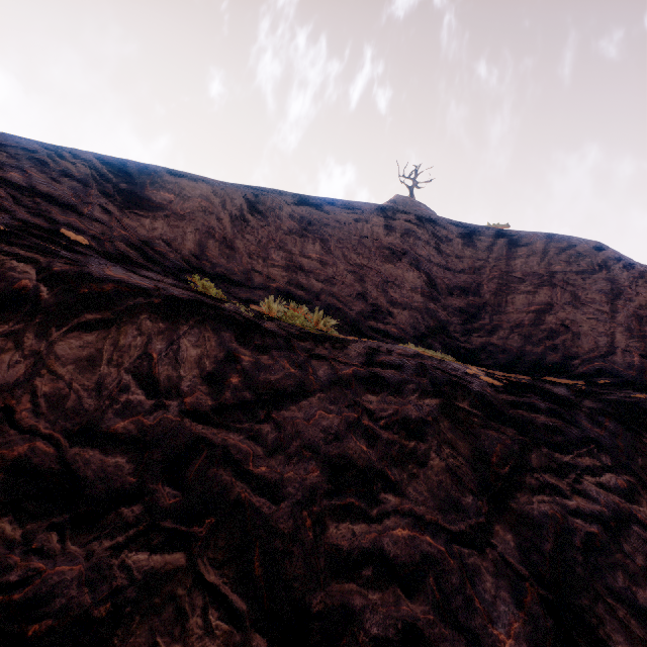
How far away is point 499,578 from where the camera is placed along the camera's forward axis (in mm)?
2656

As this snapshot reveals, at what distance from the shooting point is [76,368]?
113 inches

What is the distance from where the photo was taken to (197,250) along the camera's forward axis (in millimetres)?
6793

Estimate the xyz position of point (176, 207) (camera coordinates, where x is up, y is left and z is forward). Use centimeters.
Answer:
(253, 322, 708)

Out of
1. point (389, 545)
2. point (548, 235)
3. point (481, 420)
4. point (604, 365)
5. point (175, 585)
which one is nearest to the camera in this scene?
point (175, 585)

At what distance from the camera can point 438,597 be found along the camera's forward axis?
2.43 meters

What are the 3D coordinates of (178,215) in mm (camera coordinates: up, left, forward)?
(2339, 3151, 7027)

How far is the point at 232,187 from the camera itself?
8.62 meters

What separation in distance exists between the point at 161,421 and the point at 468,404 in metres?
3.79

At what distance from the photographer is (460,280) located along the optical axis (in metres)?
10.3

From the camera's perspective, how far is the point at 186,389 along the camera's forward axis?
3.24 meters

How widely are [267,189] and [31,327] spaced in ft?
29.1

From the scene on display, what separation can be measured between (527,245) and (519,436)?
902 cm

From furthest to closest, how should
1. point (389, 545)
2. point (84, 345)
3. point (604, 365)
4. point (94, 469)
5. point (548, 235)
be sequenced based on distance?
point (548, 235) → point (604, 365) → point (84, 345) → point (389, 545) → point (94, 469)

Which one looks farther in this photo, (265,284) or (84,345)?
(265,284)

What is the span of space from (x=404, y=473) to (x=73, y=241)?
5.06 metres

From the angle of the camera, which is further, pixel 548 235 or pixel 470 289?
pixel 548 235

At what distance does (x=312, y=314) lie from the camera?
22.3 ft

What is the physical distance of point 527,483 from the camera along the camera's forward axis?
3.56 meters

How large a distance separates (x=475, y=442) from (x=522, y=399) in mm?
1638

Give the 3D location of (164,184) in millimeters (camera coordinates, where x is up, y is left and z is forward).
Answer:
(3078, 3526, 7164)

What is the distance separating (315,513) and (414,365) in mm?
2823

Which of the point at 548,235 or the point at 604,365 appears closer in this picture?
the point at 604,365
